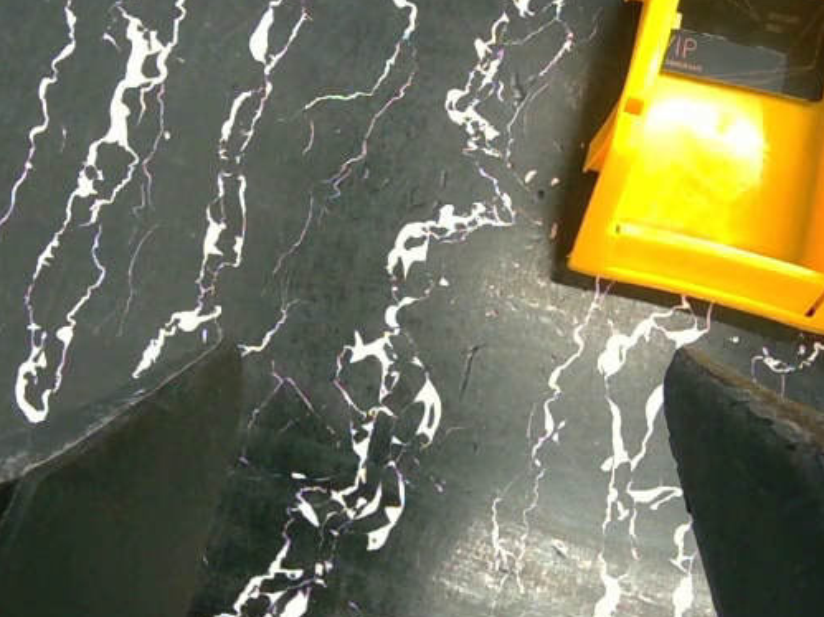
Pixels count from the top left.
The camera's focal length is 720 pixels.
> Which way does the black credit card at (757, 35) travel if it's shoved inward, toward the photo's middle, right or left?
left
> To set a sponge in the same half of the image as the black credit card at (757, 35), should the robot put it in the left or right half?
right
